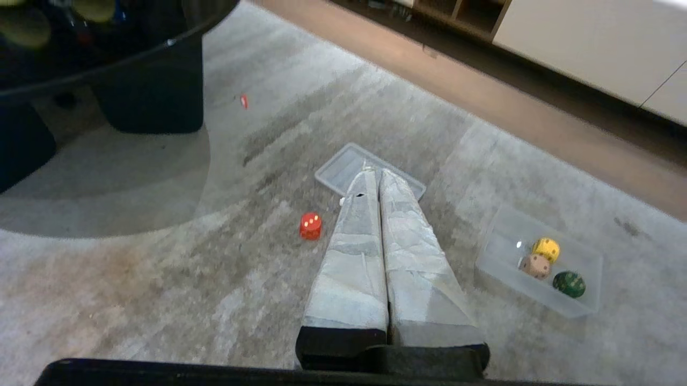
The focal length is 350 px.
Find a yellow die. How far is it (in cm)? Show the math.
Position in the image: (547, 248)
Edges: (536, 243), (558, 255)
Span in the image = sqrt((558 - 536)^2 + (255 - 243)^2) = 25 px
True span ≈ 5.8 cm
Distance from the camera = focal length * true span / span in the image = 350 * 5.8 / 25 = 81.2 cm
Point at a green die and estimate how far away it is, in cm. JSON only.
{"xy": [569, 283], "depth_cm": 80.0}
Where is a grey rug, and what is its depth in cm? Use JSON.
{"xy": [158, 263], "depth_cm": 74.7}
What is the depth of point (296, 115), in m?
1.104
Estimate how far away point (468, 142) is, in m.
1.139
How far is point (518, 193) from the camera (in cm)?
102.8
